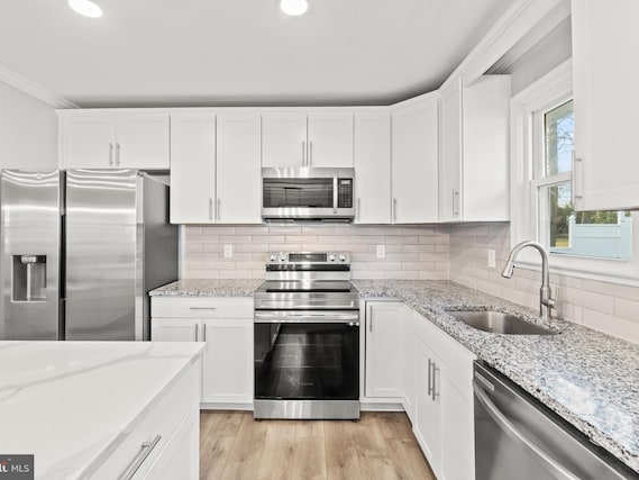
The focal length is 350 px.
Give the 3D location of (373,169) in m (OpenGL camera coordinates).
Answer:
(0.44, 0.58, -2.85)

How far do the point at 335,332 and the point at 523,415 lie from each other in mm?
1535

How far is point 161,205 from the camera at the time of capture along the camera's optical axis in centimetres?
271

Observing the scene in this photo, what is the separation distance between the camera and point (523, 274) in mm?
2037

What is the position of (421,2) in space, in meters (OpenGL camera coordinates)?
(0.51, 1.17, -1.73)

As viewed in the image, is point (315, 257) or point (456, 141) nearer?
point (456, 141)

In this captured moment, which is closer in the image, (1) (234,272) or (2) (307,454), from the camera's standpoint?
(2) (307,454)

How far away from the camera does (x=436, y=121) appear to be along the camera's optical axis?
2588 mm

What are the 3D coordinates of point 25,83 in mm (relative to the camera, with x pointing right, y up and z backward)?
(-2153, 1142, -2522)

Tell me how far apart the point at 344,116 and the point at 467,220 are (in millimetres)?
1315

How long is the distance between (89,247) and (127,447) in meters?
1.97

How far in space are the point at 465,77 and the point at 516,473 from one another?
2.09 metres

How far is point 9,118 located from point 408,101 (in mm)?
2918

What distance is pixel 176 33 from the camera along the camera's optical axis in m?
1.96

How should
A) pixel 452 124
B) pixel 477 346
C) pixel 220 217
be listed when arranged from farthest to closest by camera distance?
pixel 220 217 > pixel 452 124 > pixel 477 346

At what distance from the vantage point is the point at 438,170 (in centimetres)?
261

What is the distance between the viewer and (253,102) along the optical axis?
9.64ft

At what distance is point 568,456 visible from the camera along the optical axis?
839 mm

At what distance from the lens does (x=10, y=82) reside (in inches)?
96.1

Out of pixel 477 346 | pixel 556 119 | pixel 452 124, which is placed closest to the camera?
pixel 477 346

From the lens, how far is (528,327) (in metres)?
1.72

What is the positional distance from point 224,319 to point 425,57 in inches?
88.5

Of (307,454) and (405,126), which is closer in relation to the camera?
(307,454)
